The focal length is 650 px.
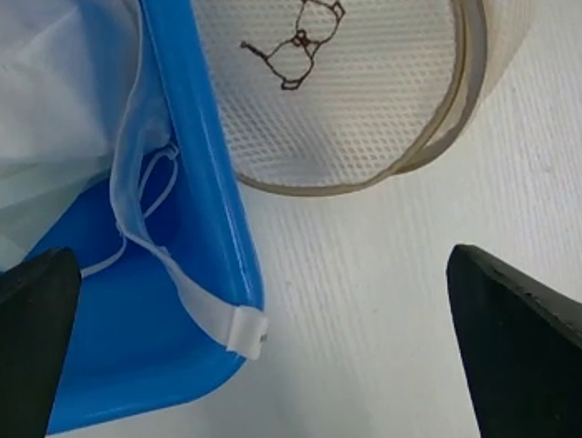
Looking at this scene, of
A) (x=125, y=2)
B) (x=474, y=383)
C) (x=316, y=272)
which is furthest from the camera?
(x=316, y=272)

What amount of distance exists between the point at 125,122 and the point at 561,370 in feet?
0.901

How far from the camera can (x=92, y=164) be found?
13.34 inches

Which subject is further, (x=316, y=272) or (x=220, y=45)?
(x=316, y=272)

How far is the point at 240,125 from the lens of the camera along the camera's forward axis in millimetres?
352

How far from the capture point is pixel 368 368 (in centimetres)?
40.3

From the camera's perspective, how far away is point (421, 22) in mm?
342

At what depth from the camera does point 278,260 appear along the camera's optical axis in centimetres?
38.6

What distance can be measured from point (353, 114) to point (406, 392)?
0.577 ft

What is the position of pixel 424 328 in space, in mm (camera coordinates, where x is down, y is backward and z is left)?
(66, -401, -80)

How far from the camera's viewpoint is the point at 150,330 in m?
0.302

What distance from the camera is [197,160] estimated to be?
248mm

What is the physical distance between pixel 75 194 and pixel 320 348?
0.170 m

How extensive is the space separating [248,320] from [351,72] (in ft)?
0.519

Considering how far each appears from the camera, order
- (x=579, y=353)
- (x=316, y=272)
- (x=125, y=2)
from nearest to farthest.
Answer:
(x=579, y=353) < (x=125, y=2) < (x=316, y=272)

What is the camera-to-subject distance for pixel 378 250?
0.390m

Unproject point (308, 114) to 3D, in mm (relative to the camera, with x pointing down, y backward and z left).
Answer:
(-57, -351, -9)

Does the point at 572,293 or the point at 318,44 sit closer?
the point at 318,44

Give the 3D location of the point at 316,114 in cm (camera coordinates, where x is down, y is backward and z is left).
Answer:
(-5.7, -35.1, -1.4)

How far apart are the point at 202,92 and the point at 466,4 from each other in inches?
6.40

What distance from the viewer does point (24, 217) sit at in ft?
1.147

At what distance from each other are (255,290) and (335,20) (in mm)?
161

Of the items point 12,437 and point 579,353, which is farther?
point 12,437
